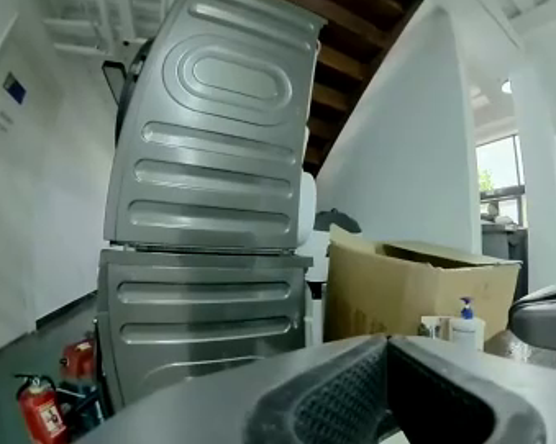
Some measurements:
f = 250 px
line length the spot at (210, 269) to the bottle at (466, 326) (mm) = 628
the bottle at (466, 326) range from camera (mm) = 439
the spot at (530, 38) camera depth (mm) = 862
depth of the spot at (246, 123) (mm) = 659
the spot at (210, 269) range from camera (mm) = 617
